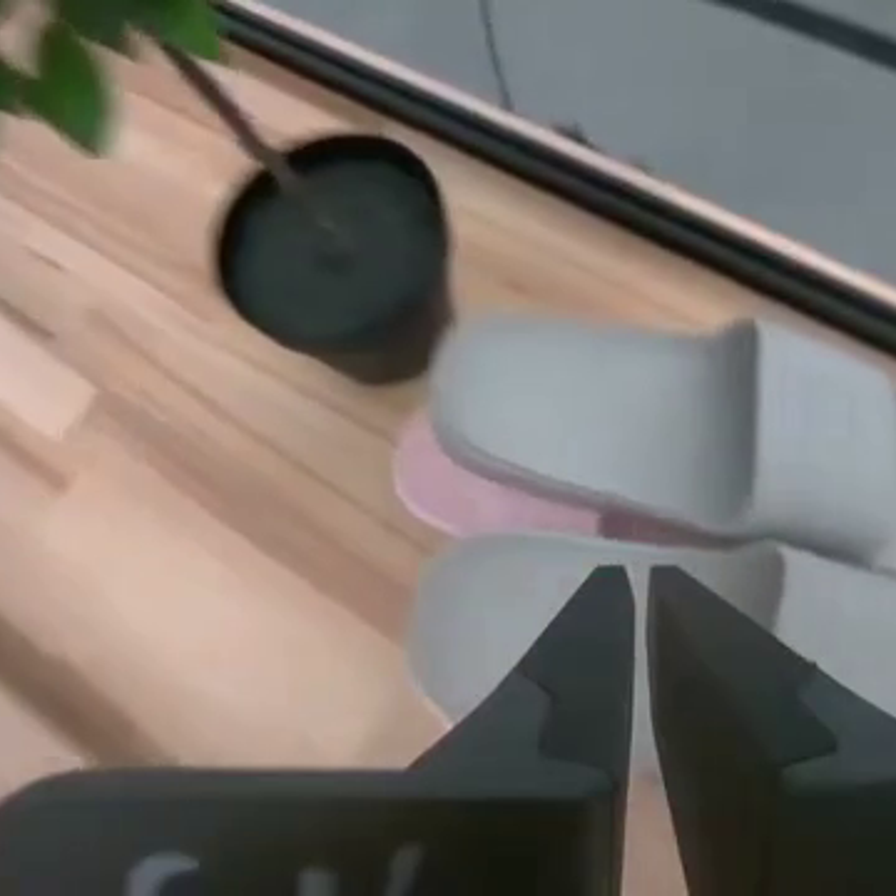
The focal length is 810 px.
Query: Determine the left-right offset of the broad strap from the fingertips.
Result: 9.6 cm to the right
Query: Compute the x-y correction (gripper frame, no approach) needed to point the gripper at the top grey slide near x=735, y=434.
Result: 6.1 cm to the right and 5.9 cm down
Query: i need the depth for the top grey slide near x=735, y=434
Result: 35.1 cm
